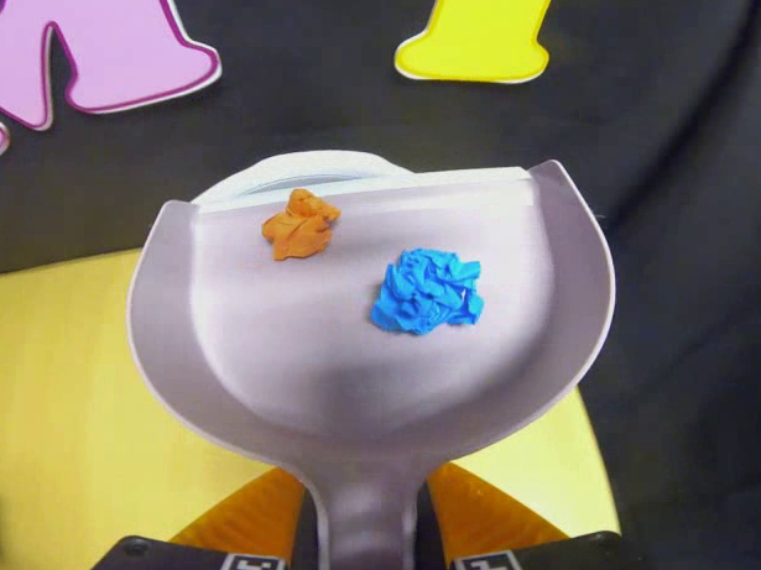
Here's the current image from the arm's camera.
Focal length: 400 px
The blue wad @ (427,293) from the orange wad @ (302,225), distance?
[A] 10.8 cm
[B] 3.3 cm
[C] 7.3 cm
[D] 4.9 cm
C
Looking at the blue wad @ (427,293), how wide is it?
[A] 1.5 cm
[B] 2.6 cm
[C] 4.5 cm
C
